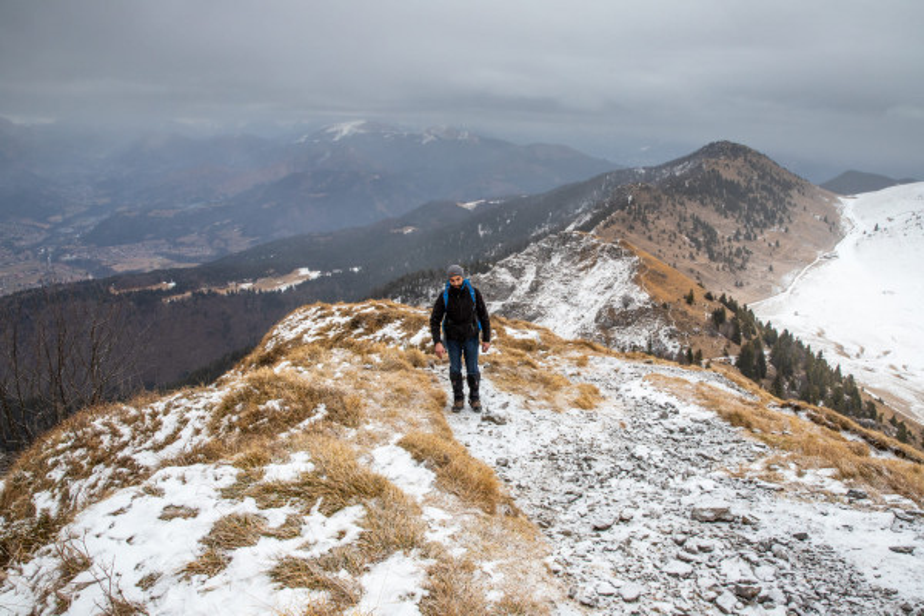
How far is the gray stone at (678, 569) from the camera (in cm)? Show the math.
Edge pixels: (665, 565), (691, 572)
Actual span ≈ 33.4 cm
Apparent span = √((691 − 665)² + (572 − 565)²) = 27 px
Focal length ≈ 410 px
Distance = focal length × actual span / apparent span = 410 × 33.4 / 27 = 507.2 cm
